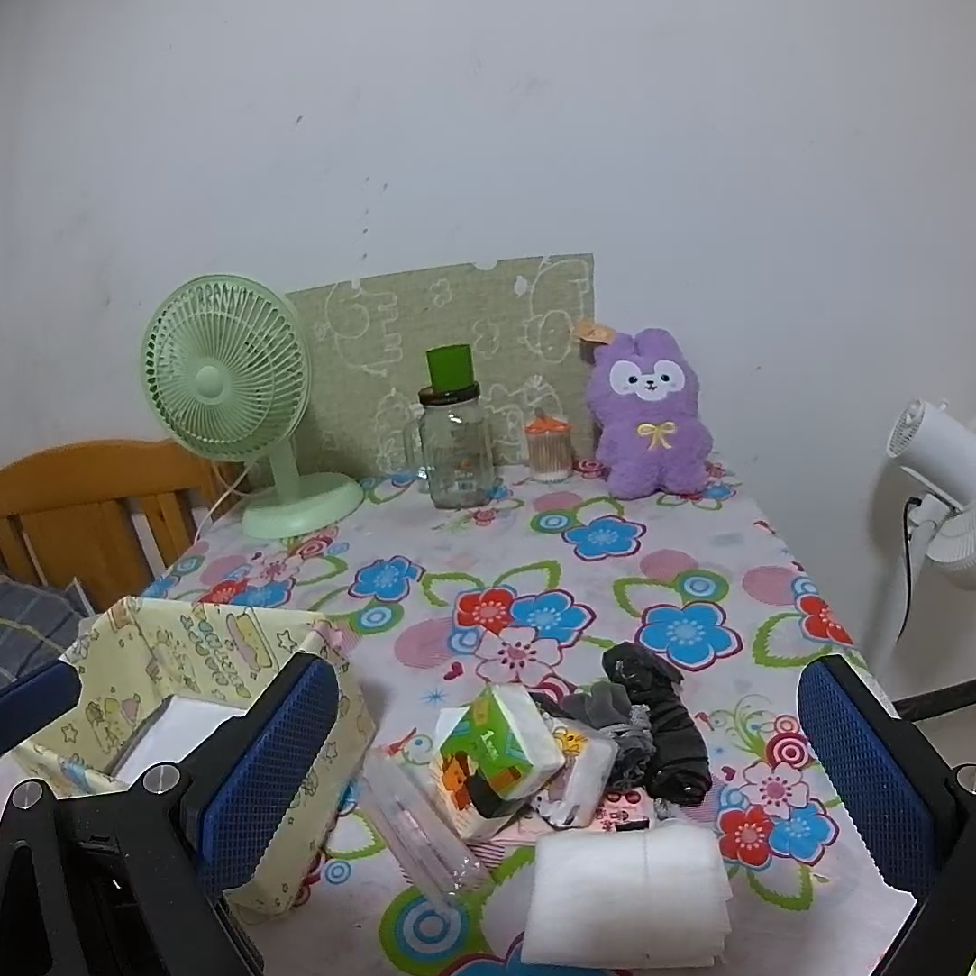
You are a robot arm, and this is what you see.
If you walked around to the far side and faced the camera, would the green fan be on your right or left relative to the purple plush rabbit?
Answer: right
Is the purple plush rabbit closer to the image's left edge than to its right edge?
Answer: no
